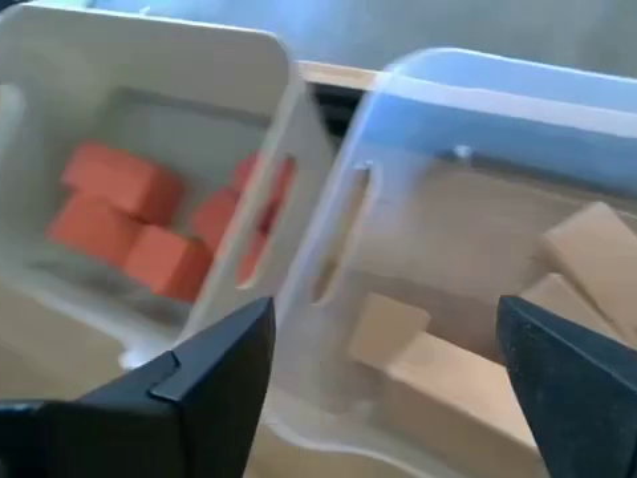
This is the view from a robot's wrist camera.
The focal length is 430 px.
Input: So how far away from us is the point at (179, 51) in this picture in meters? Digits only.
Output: 0.218
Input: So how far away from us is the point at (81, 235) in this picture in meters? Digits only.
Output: 0.244
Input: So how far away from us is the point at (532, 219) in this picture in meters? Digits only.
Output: 0.198
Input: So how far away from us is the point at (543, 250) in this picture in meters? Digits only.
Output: 0.193
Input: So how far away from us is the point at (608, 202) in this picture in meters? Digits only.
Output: 0.186
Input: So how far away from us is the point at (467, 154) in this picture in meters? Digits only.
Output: 0.203
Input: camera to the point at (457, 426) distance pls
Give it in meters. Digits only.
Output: 0.192
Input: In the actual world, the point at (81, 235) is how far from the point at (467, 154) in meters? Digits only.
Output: 0.209
